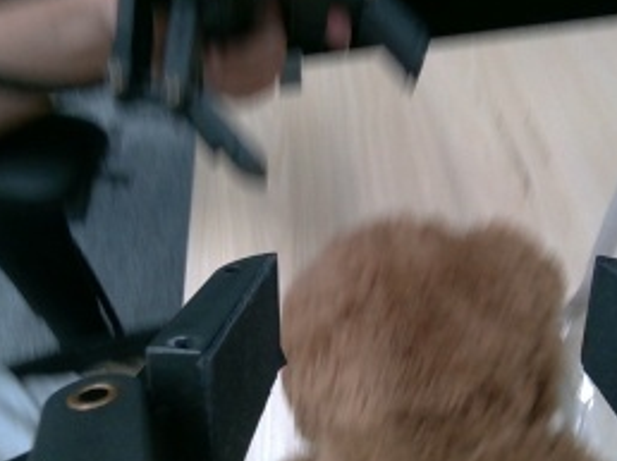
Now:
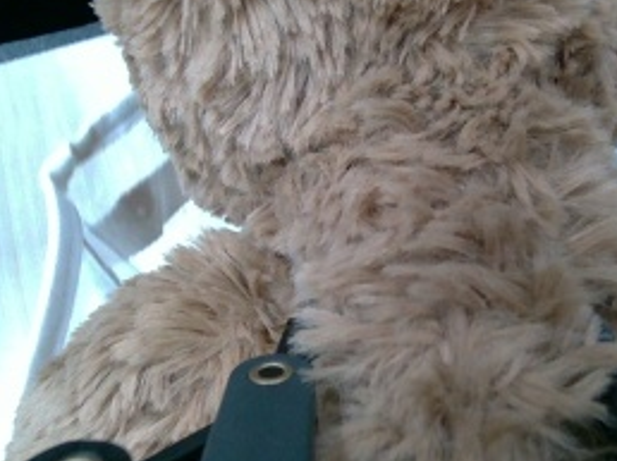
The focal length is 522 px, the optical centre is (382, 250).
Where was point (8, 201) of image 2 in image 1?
[368, 166]
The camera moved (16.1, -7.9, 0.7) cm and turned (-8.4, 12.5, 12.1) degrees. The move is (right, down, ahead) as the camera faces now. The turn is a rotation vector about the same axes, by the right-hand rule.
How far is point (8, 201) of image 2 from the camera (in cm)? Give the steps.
Match in image 1: (368, 166)
Lens distortion: small
Corrected for the turn = (368, 166) rotated by (8.4, -12.5, -12.1) degrees = (222, 99)
Shift in x = 222 - 8 = 214 px
Pixels from centre = 222 - 382 = -160 px
Depth = (focal length · move right - pixels from centre · move ahead) / shift = (522 · 16.1 - (-160) · 0.7) / 214 = (8404.2 - (-112)) / 214 = 8516.2 / 214 = 39.8 cm
